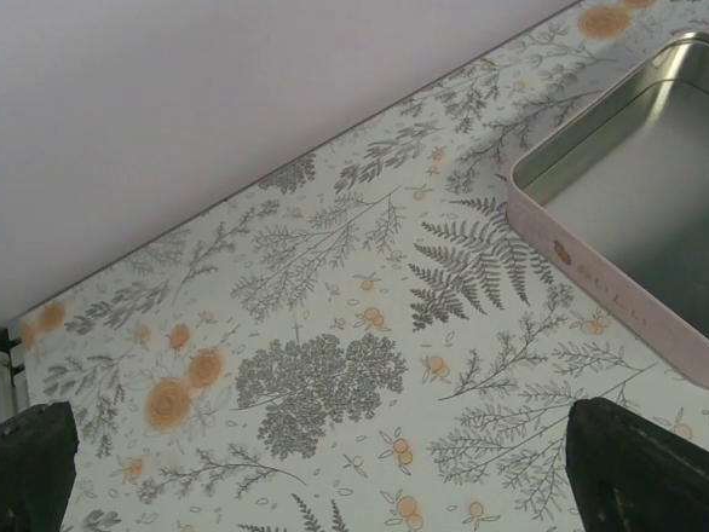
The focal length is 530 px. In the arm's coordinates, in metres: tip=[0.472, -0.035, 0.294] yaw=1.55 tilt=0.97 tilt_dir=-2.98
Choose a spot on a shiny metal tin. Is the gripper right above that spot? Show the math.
Shiny metal tin: pixel (663, 192)
Where the gripper would land: (441, 503)
Offset right in the picture ≈ 0.185 m
Offset up in the picture ≈ 0.199 m
Picture right, in the arm's axes = (cos(yaw), sin(yaw)) = (cos(1.55), sin(1.55)) = (0.021, 1.000)
Picture up, in the arm's axes = (-sin(yaw), cos(yaw)) = (-1.000, 0.021)
Move = offset right × picture right + offset up × picture up = 0.185 × (0.021, 1.000) + 0.199 × (-1.000, 0.021) = (-0.195, 0.189) m
New position = tip + move = (0.472, -0.035) + (-0.195, 0.189) = (0.277, 0.154) m
Length of the move = √((-0.195)² + 0.189²) = 0.272 m
Lined up (within 0.02 m)? 0.272 ≥ 0.02, so no
